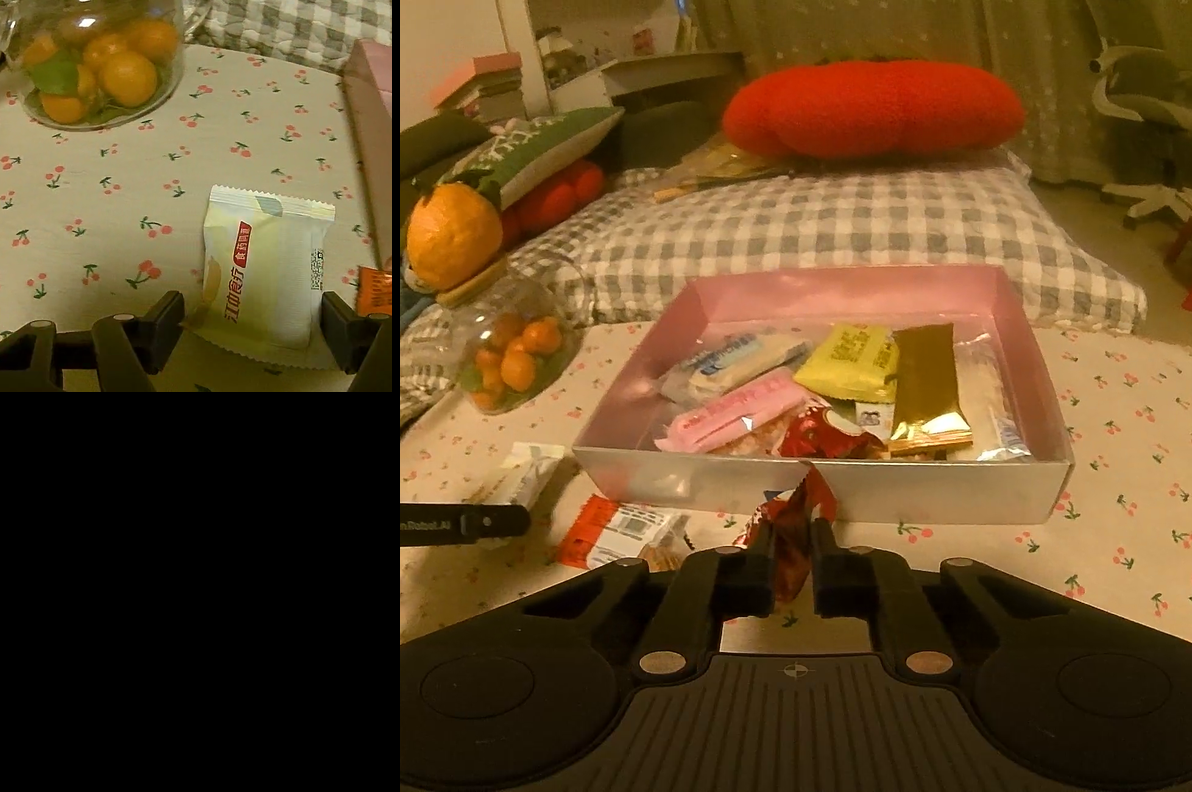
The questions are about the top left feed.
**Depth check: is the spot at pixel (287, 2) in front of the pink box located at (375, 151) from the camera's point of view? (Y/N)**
N

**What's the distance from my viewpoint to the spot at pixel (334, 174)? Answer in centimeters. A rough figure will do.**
around 23 cm

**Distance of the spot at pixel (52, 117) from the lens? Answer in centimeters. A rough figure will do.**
around 24 cm

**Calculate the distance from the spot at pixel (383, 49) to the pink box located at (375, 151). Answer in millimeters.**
around 124 mm

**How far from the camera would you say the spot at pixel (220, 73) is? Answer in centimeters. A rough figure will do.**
around 30 cm

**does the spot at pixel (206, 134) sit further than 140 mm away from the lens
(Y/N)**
Y

